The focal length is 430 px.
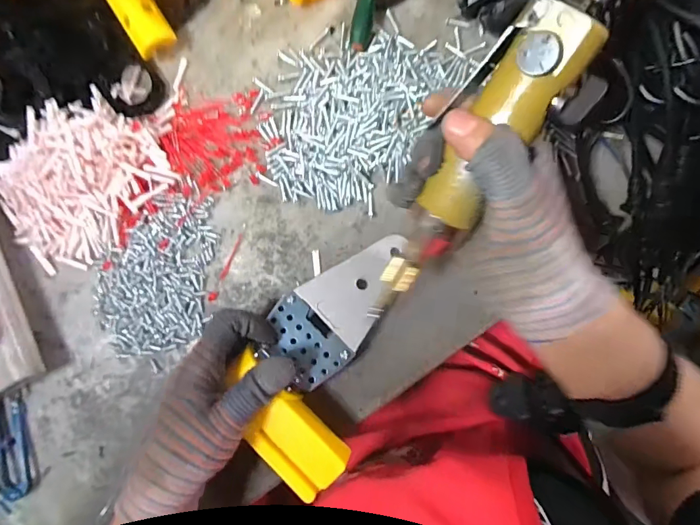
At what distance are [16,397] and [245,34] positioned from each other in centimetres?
37.0

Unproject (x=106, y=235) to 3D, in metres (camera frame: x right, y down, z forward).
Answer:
(-0.210, -0.023, 0.375)

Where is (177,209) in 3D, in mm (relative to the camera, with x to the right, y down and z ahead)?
(-146, -45, 369)

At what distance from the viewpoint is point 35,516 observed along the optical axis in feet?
1.19

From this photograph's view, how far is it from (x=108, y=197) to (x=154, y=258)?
0.219ft

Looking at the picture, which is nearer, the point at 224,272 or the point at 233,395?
the point at 233,395

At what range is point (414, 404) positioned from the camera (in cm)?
49.0

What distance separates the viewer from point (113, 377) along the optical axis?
37.0 cm

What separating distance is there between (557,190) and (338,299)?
17.6cm

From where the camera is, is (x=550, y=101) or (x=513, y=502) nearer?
(x=550, y=101)

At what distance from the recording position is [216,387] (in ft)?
0.97

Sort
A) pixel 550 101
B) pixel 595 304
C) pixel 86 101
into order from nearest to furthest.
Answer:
pixel 550 101 → pixel 595 304 → pixel 86 101

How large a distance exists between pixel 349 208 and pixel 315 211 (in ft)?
0.10

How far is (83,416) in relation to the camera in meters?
0.37

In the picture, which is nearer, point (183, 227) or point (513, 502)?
point (513, 502)

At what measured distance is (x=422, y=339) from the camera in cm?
34.9

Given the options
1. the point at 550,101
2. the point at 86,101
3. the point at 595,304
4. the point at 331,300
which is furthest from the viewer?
the point at 86,101

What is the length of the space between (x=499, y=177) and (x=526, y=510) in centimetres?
19.7

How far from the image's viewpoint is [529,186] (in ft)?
0.70

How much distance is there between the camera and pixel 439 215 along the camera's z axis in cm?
25.3

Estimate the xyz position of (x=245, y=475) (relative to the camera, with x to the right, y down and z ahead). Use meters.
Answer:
(-0.086, 0.174, 0.355)

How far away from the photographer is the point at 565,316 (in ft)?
0.79

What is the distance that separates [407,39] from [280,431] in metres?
0.33
